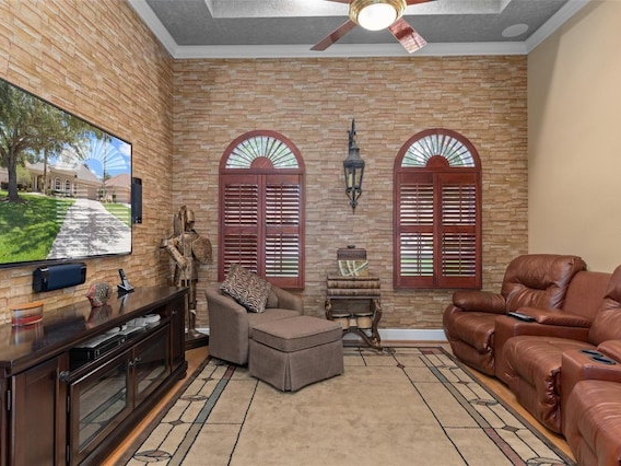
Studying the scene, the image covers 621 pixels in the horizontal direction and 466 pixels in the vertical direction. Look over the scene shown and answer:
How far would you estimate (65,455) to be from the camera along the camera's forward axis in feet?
5.32

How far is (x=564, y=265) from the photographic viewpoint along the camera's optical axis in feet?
10.6

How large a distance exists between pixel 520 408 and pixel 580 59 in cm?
323

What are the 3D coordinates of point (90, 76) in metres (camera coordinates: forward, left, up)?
(2.63, 1.66, 1.18)

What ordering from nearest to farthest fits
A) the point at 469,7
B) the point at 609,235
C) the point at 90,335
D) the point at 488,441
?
the point at 90,335 < the point at 488,441 < the point at 609,235 < the point at 469,7

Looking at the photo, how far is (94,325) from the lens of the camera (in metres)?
1.84

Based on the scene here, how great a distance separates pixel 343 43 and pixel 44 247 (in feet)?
12.1

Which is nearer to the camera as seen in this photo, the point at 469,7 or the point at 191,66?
the point at 469,7

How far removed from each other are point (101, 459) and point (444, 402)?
7.48 ft

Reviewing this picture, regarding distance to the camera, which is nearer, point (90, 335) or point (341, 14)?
point (90, 335)

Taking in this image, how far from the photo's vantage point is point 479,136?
4.24 meters

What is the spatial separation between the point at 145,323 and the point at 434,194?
3.34 metres

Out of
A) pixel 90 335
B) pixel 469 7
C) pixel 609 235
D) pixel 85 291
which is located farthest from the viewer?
pixel 469 7

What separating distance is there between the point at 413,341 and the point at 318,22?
375 centimetres

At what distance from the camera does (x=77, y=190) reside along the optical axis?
236 centimetres

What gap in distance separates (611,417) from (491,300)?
2.03 metres

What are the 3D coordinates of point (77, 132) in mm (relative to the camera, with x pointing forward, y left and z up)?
(2387, 1599, 685)

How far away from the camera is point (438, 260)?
164 inches

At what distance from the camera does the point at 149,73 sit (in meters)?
3.64

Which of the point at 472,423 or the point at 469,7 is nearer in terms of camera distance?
the point at 472,423

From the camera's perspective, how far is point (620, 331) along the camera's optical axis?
239 centimetres

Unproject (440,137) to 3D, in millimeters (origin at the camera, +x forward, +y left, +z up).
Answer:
(4255, -1574, 1164)

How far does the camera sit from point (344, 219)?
167 inches
